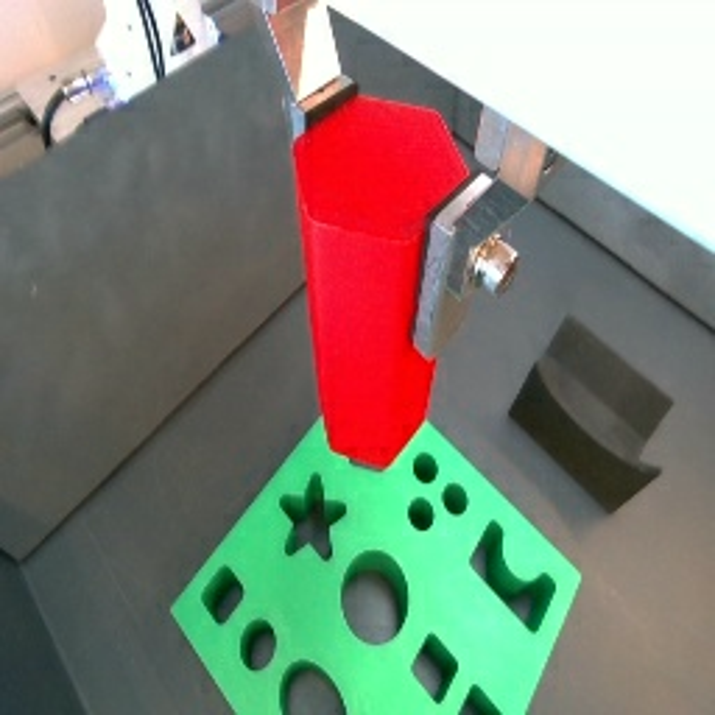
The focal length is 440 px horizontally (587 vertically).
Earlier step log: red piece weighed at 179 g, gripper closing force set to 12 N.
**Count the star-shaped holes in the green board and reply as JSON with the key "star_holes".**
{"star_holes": 1}

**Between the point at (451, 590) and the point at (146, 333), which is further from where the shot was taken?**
point at (146, 333)

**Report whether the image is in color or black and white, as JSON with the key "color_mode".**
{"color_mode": "color"}

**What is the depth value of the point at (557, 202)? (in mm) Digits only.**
595

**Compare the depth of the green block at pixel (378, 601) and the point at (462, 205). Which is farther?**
green block at pixel (378, 601)

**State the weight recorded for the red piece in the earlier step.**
179 g

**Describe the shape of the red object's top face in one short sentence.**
The red object's top face is a hexagon.

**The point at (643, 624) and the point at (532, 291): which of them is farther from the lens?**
point at (532, 291)

